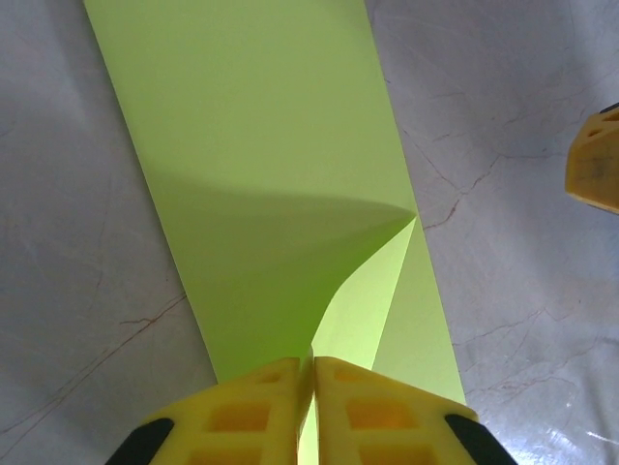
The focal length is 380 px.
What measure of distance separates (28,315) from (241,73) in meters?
0.085

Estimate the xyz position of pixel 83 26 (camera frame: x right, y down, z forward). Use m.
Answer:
(-0.054, -0.051, 0.092)

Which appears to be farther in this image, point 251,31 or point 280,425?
point 251,31

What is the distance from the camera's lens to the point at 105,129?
3.72 inches

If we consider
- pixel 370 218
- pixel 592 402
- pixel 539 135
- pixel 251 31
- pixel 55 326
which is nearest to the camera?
pixel 55 326

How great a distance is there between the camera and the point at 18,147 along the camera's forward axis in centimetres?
8.5

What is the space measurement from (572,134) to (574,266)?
0.256ft

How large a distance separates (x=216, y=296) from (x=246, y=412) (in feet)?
0.137

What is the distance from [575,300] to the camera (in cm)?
22.0

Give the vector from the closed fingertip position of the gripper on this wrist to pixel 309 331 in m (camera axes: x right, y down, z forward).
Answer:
(0.001, -0.003, 0.031)

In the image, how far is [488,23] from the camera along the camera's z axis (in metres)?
0.181

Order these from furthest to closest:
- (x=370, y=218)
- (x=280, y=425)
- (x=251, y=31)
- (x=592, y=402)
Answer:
(x=592, y=402) → (x=370, y=218) → (x=251, y=31) → (x=280, y=425)

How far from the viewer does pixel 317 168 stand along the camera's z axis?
0.128 meters

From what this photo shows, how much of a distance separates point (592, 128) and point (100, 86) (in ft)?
0.517

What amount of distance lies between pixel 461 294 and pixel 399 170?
62 millimetres

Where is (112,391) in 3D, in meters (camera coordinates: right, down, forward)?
(-0.048, 0.039, 0.094)

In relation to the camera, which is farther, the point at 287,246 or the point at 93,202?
the point at 287,246

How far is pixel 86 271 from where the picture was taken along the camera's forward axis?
0.301ft

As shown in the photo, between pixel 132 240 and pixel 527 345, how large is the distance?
0.192 m

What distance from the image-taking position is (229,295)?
0.110 meters

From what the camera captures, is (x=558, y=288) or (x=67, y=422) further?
(x=558, y=288)

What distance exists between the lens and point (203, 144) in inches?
4.22

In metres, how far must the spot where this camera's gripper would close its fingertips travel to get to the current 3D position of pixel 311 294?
0.035

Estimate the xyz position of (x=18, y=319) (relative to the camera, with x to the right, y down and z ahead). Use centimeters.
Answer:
(-6.4, 1.9, 8.4)

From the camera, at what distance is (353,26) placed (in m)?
0.137

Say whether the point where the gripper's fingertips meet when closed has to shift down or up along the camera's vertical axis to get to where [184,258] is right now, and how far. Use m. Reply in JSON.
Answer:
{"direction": "up", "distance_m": 0.029}

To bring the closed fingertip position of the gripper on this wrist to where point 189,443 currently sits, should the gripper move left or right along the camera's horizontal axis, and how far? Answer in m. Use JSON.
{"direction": "left", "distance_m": 0.019}
